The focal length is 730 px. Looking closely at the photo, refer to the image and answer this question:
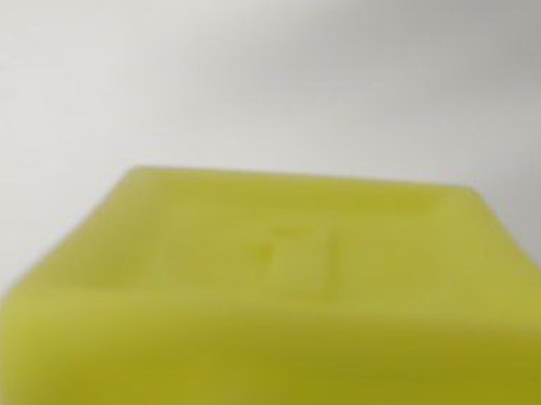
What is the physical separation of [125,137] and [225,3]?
0.08 m

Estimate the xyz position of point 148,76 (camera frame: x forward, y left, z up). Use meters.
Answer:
(0.361, 0.060, 0.062)

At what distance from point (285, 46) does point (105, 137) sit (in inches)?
3.98

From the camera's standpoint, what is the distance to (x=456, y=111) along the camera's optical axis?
36.0 cm

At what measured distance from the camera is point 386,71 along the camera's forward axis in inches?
13.99

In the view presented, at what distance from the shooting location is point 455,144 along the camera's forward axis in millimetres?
364

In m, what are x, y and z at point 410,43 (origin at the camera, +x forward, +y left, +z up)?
(0.351, -0.068, 0.077)

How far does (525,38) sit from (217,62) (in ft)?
0.49

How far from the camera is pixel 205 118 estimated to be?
0.37 m

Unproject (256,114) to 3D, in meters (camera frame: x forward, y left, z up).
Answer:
(0.364, 0.007, 0.044)

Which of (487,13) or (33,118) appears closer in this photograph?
(487,13)

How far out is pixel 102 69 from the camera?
1.184 feet

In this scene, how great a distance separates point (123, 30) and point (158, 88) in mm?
32

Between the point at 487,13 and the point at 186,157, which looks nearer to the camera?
the point at 487,13

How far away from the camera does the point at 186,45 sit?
35.6 cm

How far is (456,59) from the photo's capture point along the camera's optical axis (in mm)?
353

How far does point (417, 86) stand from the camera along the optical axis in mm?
357

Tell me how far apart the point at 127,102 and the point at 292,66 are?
0.08 metres

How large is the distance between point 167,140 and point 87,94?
0.04 m

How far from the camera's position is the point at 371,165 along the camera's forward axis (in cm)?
36.8
